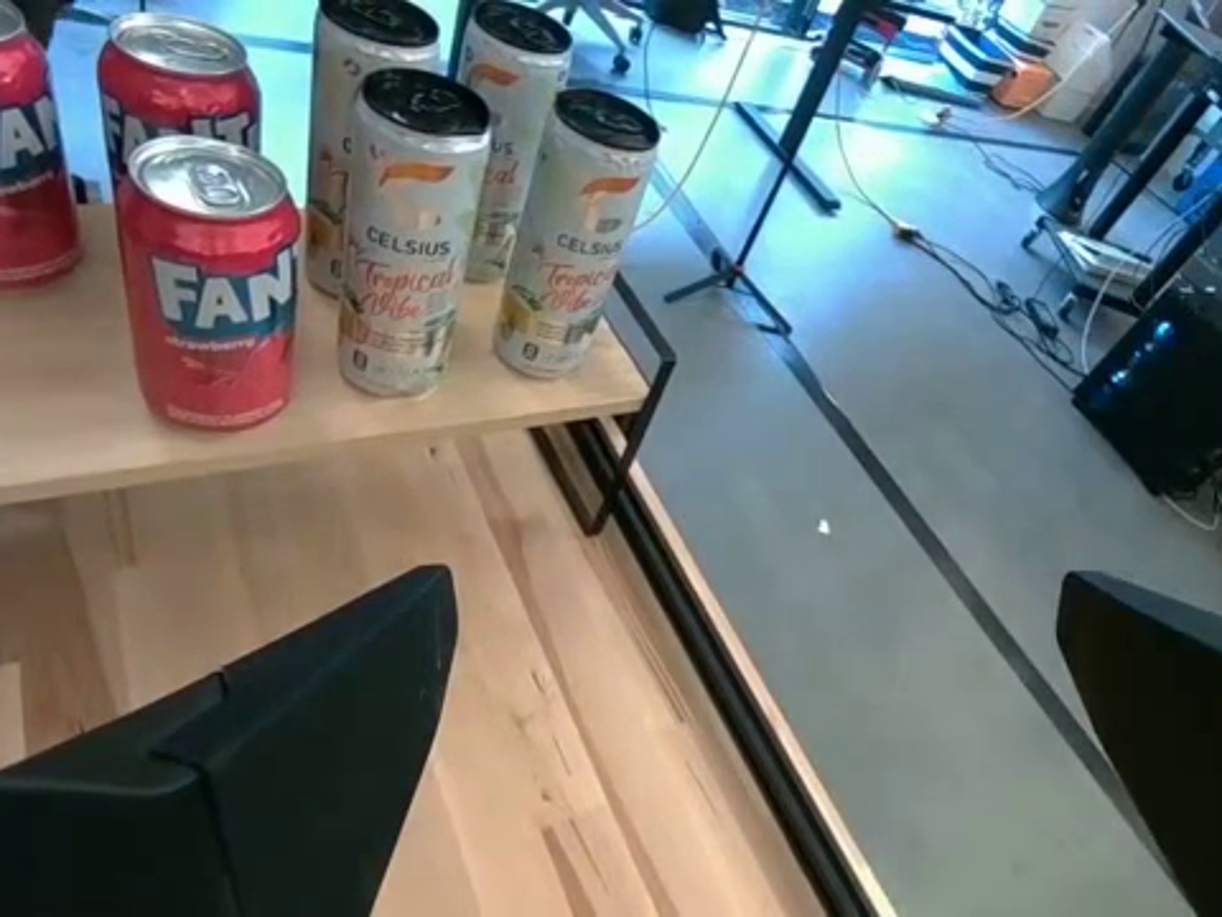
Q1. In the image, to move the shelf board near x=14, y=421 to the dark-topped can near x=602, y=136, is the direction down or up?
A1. up

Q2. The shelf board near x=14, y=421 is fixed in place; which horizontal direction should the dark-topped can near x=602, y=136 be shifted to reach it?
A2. left

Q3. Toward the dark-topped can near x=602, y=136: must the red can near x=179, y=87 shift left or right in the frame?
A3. right

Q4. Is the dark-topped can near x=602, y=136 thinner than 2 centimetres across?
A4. no

